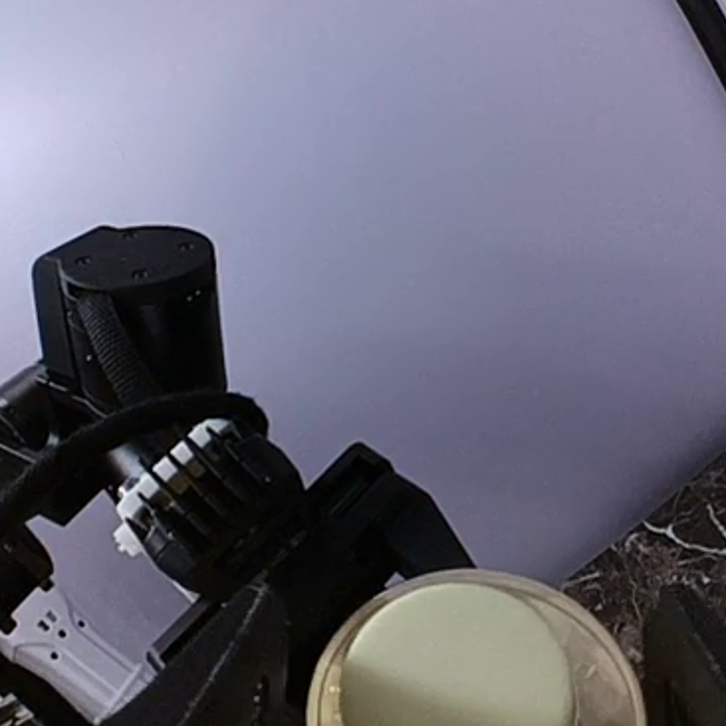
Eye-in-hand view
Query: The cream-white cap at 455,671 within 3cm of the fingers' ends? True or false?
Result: true
